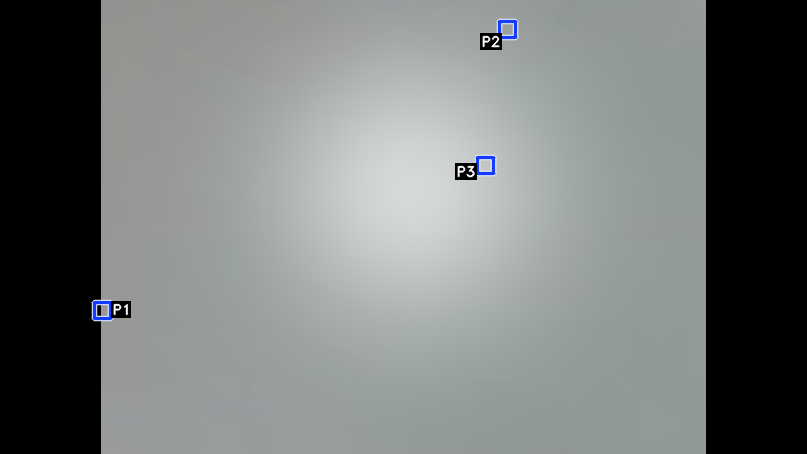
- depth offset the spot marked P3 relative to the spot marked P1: 0.101 meters
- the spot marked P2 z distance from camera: 0.579 meters
